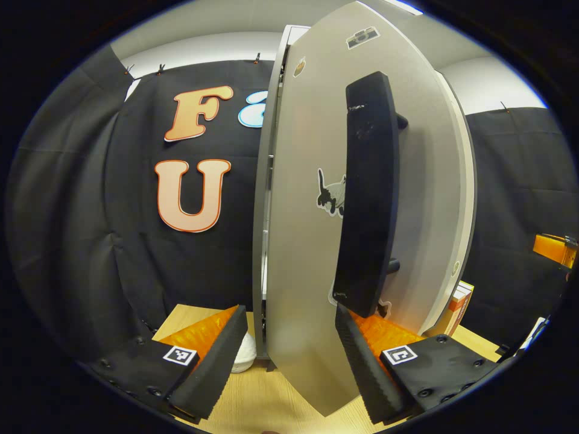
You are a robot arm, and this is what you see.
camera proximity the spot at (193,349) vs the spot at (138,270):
the spot at (193,349)
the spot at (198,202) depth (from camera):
701 millimetres
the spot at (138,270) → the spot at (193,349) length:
926 millimetres
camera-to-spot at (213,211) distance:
711 millimetres
